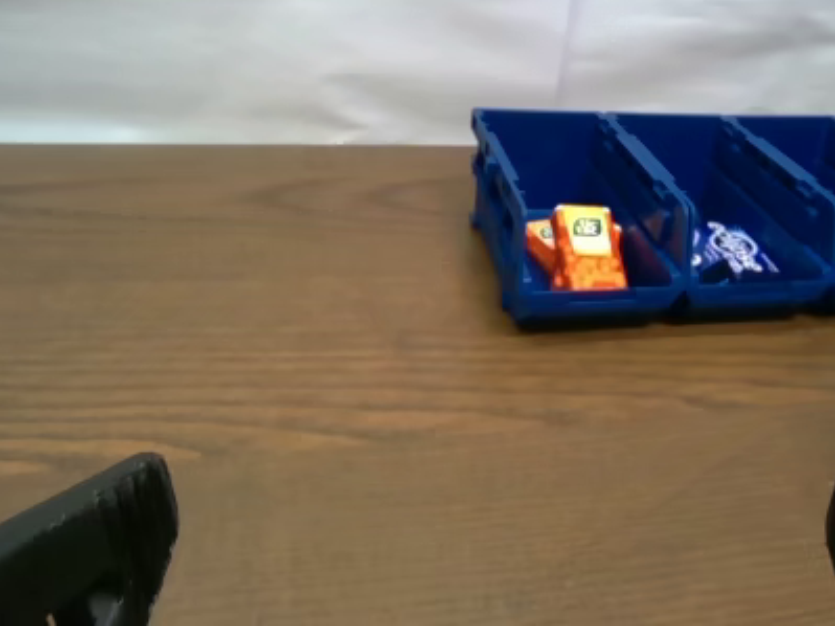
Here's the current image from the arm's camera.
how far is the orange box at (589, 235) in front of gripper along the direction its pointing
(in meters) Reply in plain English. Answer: I'd say 0.306 m.
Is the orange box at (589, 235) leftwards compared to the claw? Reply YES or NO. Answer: NO
